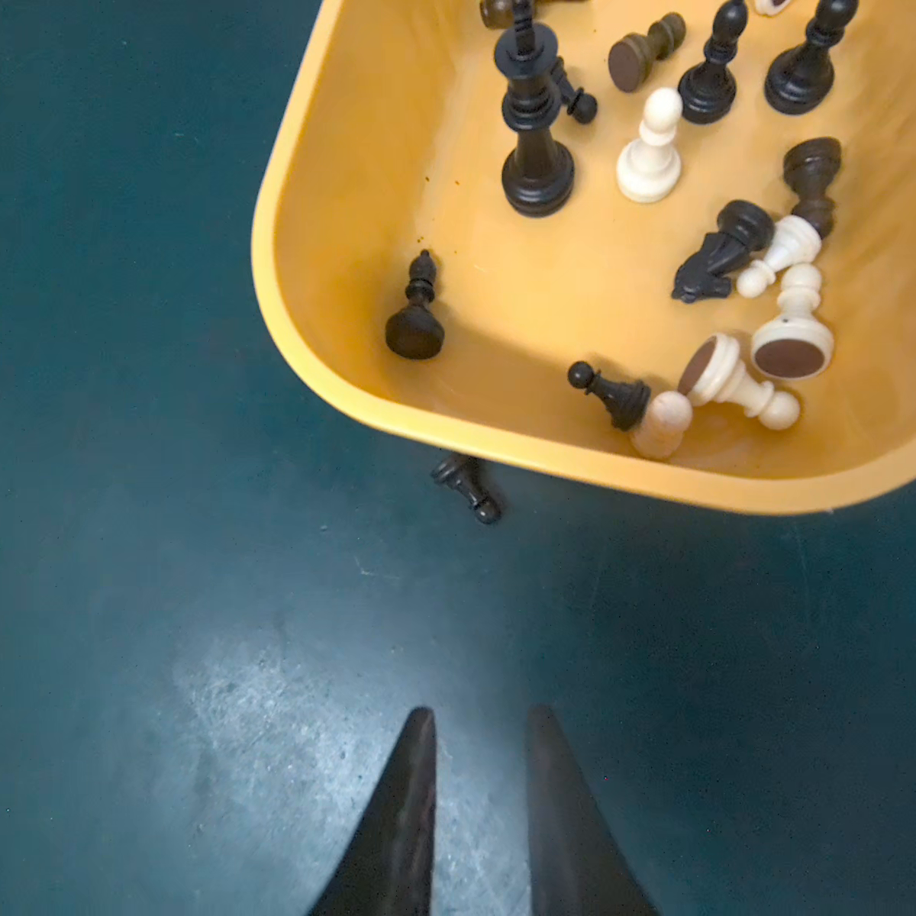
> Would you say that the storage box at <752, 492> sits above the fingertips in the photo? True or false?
True.
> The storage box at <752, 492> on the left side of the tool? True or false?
False.
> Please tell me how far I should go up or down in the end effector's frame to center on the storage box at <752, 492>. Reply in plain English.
Measured in the wrist cam image, the storage box at <752, 492>'s vertical distance from the end effector's aim line is 0.037 m up.
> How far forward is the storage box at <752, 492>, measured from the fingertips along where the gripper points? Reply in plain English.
To be level with the storage box at <752, 492>, the gripper must still advance 0.023 m.
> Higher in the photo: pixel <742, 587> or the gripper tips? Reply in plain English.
Pixel <742, 587> is higher in the photo.
